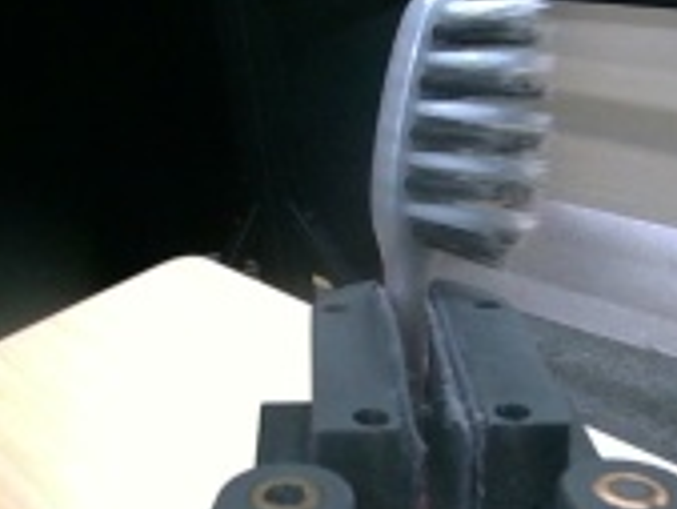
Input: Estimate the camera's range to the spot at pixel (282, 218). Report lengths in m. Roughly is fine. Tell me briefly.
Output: The spot at pixel (282, 218) sits 1.7 m from the camera.
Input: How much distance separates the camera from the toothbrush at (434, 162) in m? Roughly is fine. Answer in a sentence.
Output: The toothbrush at (434, 162) has a depth from the camera of 0.1 m.
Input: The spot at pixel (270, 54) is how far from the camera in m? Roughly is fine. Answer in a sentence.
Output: The picture puts the spot at pixel (270, 54) at a depth of 1.6 m.
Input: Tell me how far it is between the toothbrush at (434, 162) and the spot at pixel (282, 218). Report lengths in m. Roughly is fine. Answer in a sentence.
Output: The vector from the toothbrush at (434, 162) to the spot at pixel (282, 218) has a length of 1.6 m.
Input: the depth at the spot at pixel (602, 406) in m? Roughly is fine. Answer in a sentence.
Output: Looking through the camera, the spot at pixel (602, 406) is about 1.5 m away.
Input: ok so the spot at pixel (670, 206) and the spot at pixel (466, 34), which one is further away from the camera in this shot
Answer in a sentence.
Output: Of the spot at pixel (670, 206) and the spot at pixel (466, 34), the camera is farther from the spot at pixel (670, 206).
